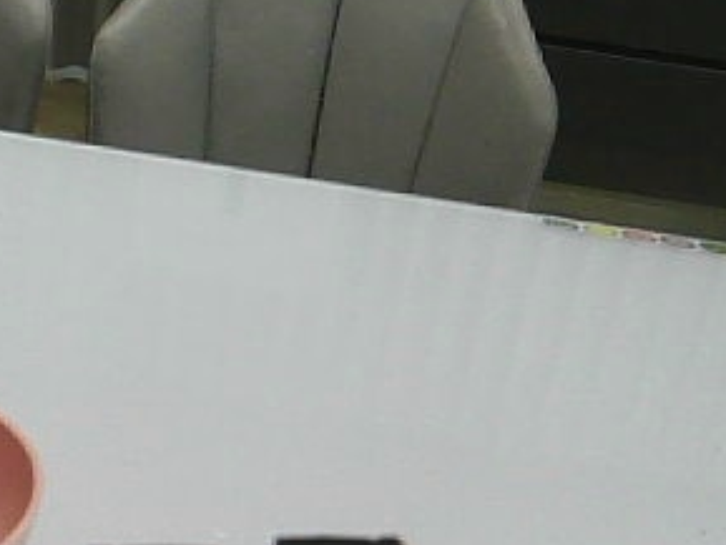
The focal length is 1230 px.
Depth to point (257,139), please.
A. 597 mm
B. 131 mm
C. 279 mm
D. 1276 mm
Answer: D
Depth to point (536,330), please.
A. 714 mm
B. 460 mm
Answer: A
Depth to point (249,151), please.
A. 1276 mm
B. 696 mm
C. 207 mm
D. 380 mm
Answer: A
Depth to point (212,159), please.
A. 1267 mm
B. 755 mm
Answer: A
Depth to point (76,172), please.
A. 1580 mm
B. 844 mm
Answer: B
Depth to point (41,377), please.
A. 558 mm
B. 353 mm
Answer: A
